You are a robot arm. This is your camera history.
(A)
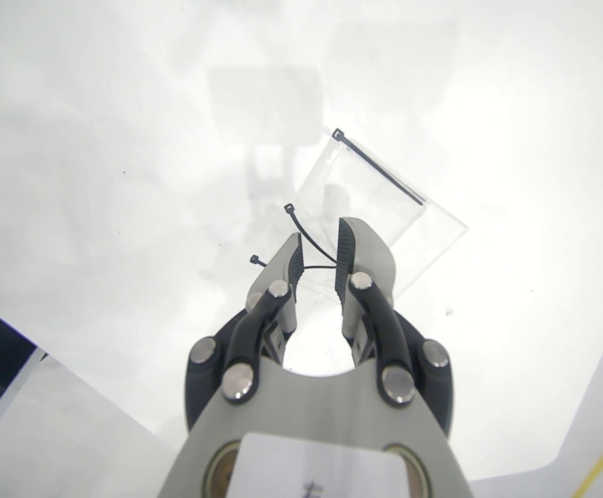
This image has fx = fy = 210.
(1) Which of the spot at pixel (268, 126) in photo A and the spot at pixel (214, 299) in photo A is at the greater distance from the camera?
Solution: spot at pixel (214, 299) in photo A
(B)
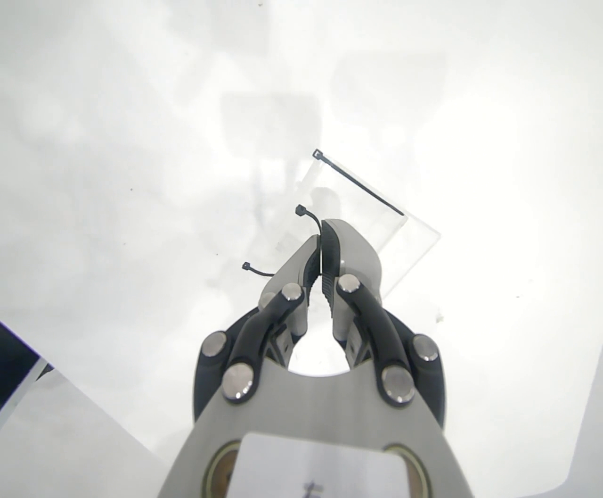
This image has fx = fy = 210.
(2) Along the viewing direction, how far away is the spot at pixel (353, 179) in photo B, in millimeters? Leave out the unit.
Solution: 164
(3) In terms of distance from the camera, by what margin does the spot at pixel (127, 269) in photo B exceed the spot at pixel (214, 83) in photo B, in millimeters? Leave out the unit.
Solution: 46
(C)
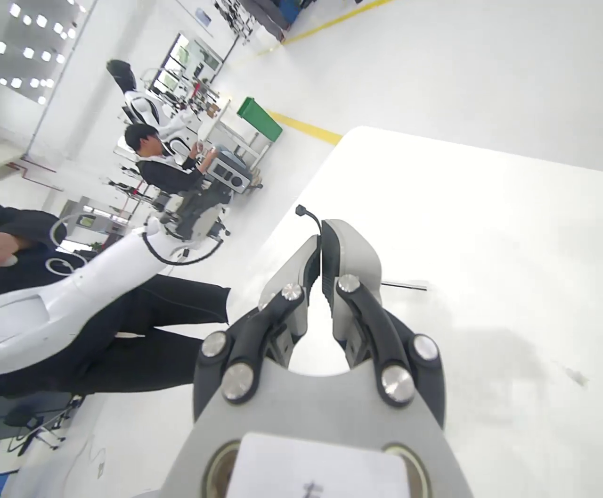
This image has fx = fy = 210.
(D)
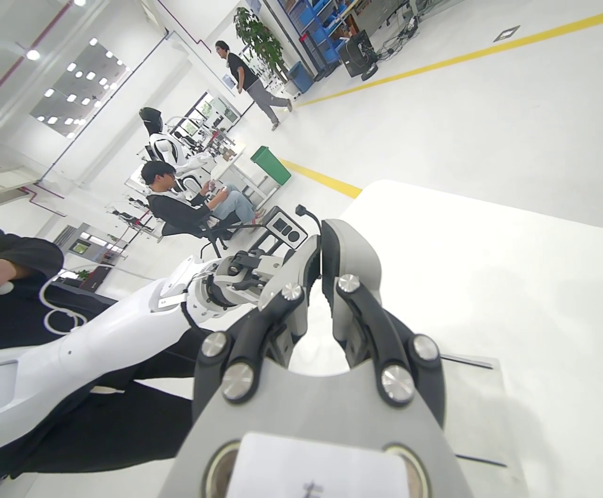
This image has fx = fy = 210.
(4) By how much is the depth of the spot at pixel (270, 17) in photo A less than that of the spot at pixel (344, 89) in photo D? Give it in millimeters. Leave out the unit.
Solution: 3242
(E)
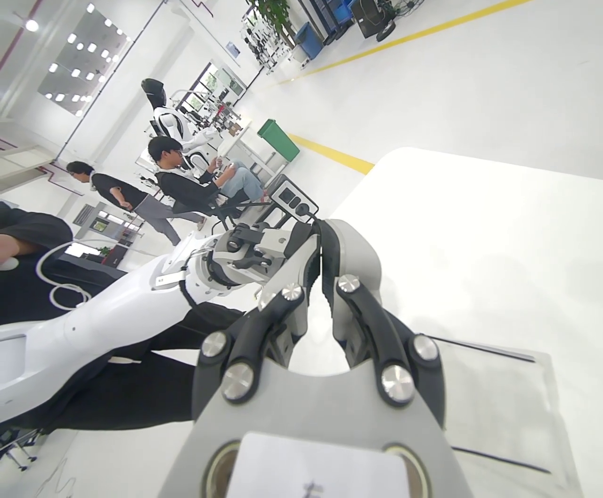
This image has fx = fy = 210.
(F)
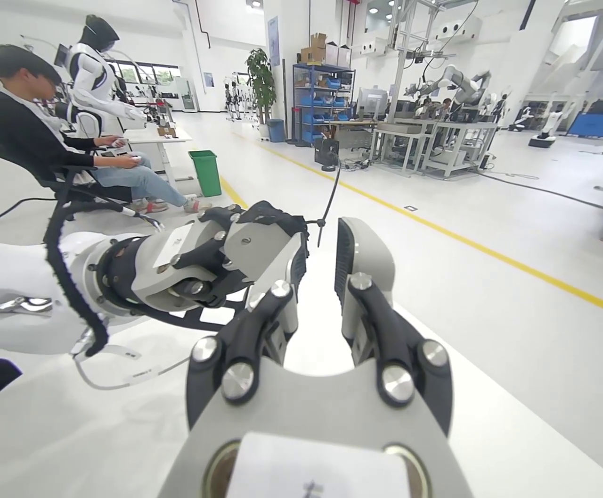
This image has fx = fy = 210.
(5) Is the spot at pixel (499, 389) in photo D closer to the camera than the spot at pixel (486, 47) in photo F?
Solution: yes
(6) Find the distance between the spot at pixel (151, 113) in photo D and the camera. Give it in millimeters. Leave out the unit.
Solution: 2151
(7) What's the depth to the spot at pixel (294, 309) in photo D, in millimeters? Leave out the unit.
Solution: 81
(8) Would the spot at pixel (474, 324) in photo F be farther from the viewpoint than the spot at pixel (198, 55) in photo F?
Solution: no
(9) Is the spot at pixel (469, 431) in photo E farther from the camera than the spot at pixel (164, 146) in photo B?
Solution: yes
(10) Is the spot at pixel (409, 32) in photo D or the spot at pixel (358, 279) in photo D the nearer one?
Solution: spot at pixel (358, 279) in photo D
